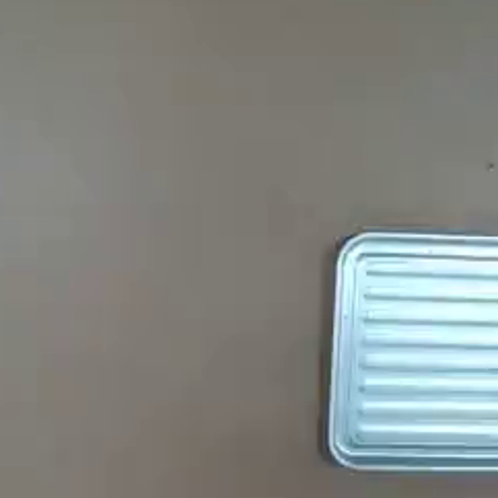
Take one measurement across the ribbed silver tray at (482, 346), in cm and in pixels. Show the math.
Actual size ≈ 19.8 cm
Edges: (476, 470), (486, 237)
Size in pixels = √((486 − 476)² + (470 − 237)²) = 233 px
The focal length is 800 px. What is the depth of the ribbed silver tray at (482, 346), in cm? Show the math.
Distance from the camera = focal length × actual size ÷ size in pixels = 800 × 19.8 ÷ 233 = 68.0 cm
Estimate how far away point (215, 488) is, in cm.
68.0
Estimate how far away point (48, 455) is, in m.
0.667
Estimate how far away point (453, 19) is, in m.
0.644
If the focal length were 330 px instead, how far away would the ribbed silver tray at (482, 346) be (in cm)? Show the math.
Distance from the camera = focal length × actual size ÷ size in pixels = 330 × 19.8 ÷ 233 = 28.0 cm
